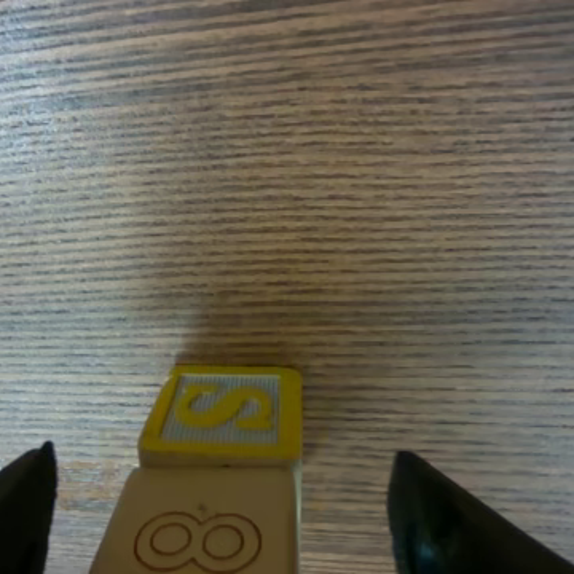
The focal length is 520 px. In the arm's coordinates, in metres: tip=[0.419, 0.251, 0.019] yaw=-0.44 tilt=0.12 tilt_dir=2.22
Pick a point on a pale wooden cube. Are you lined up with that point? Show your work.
Pale wooden cube: pixel (203, 520)
Where the gripper would land: (220, 475)
Error right in the picture ≈ -0.001 m
Error up in the picture ≈ 0.004 m
Picture right, in the arm's axes = (cos(yaw), sin(yaw)) = (cos(-0.44), sin(-0.44)) = (0.905, -0.426)
Picture up, in the arm's axes = (-sin(yaw), cos(yaw)) = (0.426, 0.905)
Move = error right × picture right + error up × picture up = -0.001 × (0.905, -0.426) + 0.004 × (0.426, 0.905) = (0.001, 0.004) m
Target = tip + move = (0.419, 0.251) + (0.001, 0.004) = (0.420, 0.255) m
Length of the move = √(0.001² + 0.004²) = 0.004 m
Lined up (within 0.02 m)? 0.004 < 0.02, so yes
